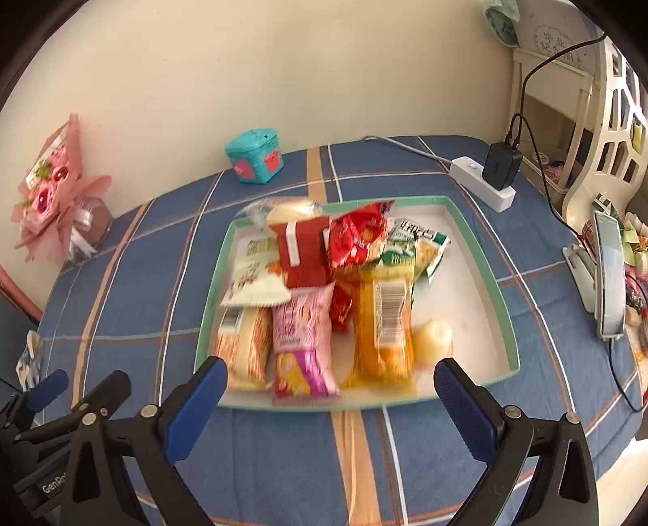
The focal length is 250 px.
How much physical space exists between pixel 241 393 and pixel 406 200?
0.289 meters

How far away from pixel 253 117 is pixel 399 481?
1.933 ft

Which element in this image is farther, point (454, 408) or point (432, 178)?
point (432, 178)

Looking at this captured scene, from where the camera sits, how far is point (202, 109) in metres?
0.357

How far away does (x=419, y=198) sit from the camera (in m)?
0.289

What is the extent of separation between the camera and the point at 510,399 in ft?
0.546

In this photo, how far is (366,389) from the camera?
19.4 cm

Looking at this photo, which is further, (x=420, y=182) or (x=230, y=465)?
(x=420, y=182)

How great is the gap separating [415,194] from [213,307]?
30.9 centimetres

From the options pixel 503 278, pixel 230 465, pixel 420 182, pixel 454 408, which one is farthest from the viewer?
pixel 420 182

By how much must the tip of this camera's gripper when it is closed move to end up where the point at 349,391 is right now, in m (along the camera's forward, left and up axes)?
(0.066, -0.017, -0.053)

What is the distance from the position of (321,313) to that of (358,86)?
448mm

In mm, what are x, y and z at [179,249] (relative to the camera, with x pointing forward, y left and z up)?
(341, 235, 56)

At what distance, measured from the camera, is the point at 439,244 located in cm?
23.8

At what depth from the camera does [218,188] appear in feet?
1.403

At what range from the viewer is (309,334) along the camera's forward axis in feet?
0.612

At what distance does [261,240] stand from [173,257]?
0.558ft

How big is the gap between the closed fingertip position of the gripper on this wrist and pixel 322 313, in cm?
7.2

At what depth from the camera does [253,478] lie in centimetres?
16.2

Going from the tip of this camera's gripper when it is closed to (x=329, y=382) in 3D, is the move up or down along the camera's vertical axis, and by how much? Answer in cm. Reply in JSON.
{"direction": "down", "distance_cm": 3.7}

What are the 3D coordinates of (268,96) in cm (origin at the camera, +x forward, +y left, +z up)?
(36.6, 11.4, 36.2)

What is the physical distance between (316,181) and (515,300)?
330 mm

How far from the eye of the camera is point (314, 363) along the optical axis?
18.1cm

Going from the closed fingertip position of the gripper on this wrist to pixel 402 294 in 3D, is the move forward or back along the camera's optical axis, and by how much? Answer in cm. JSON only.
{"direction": "forward", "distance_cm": 4.4}

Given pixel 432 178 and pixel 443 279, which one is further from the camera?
pixel 432 178

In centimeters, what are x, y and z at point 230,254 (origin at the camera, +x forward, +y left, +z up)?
(29.6, 12.4, 3.9)

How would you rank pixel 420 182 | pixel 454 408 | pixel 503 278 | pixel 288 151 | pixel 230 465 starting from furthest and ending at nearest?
pixel 288 151 → pixel 420 182 → pixel 503 278 → pixel 230 465 → pixel 454 408
